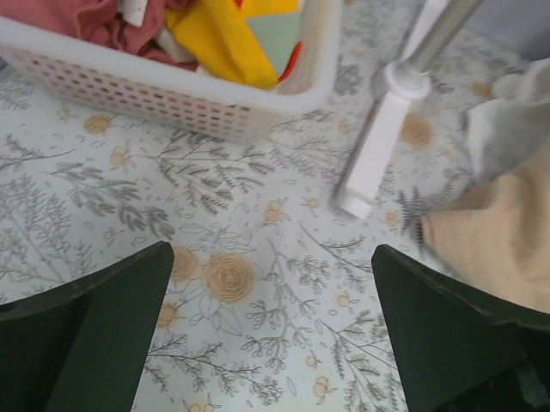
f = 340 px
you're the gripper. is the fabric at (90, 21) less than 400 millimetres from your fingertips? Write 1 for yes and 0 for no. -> 1
